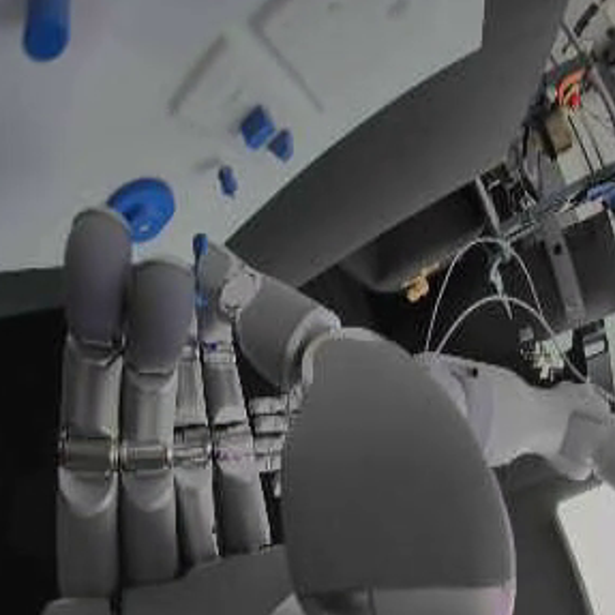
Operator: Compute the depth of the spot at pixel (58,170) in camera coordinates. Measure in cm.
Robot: around 14.1 centimeters
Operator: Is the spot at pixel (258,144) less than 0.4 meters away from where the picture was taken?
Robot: yes
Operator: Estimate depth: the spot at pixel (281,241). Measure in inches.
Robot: around 18.9 inches
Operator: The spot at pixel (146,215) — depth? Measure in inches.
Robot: around 8.5 inches
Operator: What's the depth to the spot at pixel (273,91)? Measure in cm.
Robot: around 19.9 centimeters
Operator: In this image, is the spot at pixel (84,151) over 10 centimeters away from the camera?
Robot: yes
